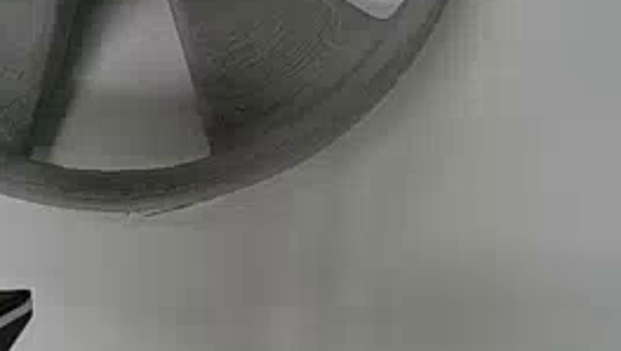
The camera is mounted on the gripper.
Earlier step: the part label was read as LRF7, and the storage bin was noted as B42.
Which is further into the scene, the point at x=408, y=24 or the point at x=257, y=345?
=> the point at x=257, y=345
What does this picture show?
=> It shows the lower part of a grey, wheel-like object with openings between its spokes, in front of a plain light grey surface.
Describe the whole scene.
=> Part of a dark grey, round object with wide spokes and gaps between them fills the upper left, running out of the frame. Behind it is a plain, pale grey surface with soft shading. A small black piece with a lighter stripe pokes in at the lower left edge.
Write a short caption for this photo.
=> Part of a grey, round, spoked object against a plain pale surface.
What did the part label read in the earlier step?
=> The part label read LRF7.
